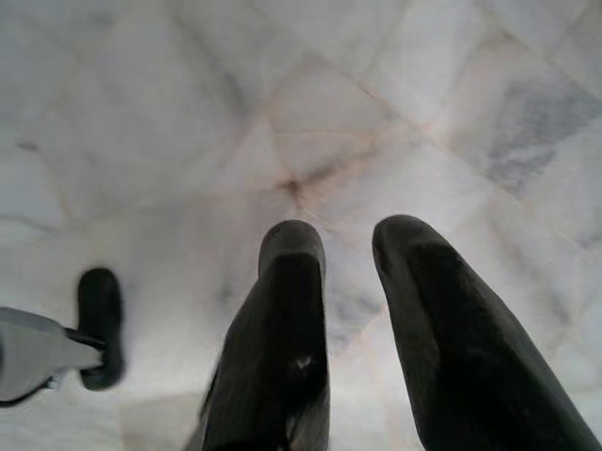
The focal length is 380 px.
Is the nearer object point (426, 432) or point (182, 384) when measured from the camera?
point (426, 432)

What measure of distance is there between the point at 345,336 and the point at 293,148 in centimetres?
34.1

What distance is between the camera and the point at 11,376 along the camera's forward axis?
0.366 meters

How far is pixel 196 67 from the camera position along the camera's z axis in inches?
26.55

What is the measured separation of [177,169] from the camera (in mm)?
660

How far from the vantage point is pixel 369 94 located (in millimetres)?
681

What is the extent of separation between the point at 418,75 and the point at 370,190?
23.2 centimetres

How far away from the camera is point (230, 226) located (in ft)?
2.156

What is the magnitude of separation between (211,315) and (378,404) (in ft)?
1.083

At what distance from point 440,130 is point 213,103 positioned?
16.14 inches

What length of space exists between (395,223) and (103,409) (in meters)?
0.733

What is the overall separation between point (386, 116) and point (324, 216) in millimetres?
213

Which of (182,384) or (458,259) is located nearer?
(458,259)

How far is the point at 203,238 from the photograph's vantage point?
0.655 metres

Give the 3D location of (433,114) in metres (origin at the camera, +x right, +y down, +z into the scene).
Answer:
(0.242, -0.190, 0.685)

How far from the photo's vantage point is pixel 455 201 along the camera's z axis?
67.5 cm

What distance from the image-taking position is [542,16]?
728 mm

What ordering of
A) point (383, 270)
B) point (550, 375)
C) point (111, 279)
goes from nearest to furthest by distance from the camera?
point (550, 375) → point (383, 270) → point (111, 279)

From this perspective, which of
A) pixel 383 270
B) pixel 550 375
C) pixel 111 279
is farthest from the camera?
pixel 111 279

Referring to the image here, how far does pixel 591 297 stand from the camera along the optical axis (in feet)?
2.206

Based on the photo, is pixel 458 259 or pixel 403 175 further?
pixel 403 175

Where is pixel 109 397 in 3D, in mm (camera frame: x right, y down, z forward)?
(-326, 308, 642)

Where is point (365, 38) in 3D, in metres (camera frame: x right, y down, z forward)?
(0.120, -0.332, 0.691)
